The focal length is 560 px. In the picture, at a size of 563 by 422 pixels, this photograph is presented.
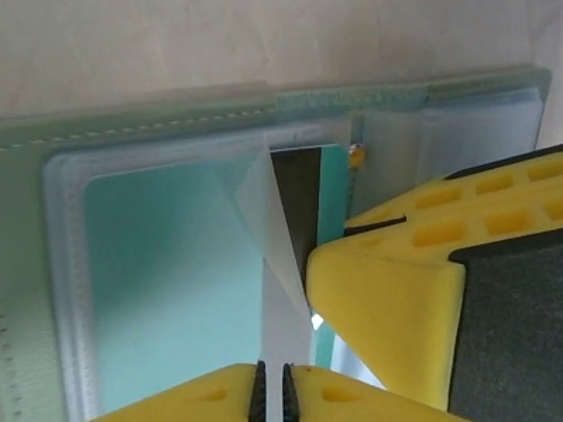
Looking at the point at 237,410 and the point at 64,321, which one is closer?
the point at 237,410

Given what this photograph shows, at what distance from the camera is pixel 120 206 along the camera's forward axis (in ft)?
0.317

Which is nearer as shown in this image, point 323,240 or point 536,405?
point 536,405

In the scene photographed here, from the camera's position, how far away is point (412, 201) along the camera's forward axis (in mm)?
126

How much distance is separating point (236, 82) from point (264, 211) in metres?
0.026

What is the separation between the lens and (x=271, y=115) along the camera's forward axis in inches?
4.39

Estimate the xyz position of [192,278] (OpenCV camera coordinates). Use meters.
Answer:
(-0.018, 0.013, 0.110)

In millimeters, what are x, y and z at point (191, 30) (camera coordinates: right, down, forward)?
(-16, -32, 97)

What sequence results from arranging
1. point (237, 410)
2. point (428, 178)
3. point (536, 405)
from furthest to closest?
point (428, 178) > point (536, 405) > point (237, 410)

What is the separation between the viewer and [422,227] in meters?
0.109

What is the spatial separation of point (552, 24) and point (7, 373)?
16.6cm

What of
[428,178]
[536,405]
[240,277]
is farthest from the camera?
[428,178]

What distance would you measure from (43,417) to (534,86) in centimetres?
15.8

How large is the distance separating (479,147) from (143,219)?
0.322ft

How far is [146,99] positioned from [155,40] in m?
0.011

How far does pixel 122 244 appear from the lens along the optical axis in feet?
0.325

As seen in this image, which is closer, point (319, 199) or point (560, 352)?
point (560, 352)

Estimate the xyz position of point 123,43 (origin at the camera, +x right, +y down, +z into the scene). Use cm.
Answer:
(-2.6, -2.8, 9.1)

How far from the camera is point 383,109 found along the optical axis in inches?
5.07

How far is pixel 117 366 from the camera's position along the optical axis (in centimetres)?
10.8

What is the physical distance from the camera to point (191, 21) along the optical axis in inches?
3.79

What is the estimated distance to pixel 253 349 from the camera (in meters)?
0.126

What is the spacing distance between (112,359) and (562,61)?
15.7 cm
